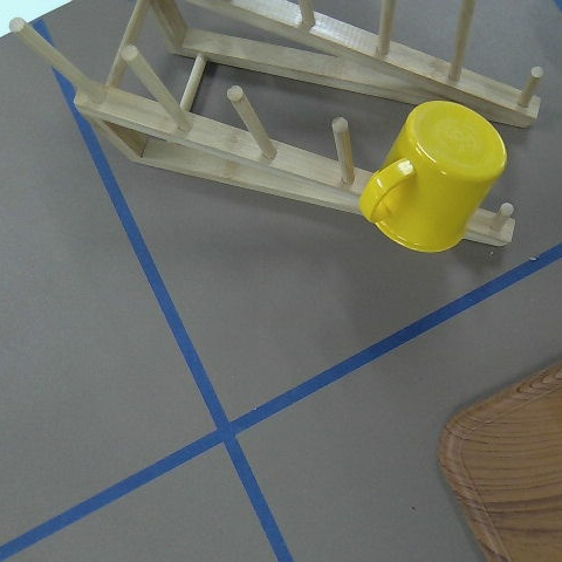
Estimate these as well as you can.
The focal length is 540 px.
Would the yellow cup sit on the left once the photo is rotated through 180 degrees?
Yes.
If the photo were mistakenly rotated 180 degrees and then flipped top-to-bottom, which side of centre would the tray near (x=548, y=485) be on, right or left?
Left.
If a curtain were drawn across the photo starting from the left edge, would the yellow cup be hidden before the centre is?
No.
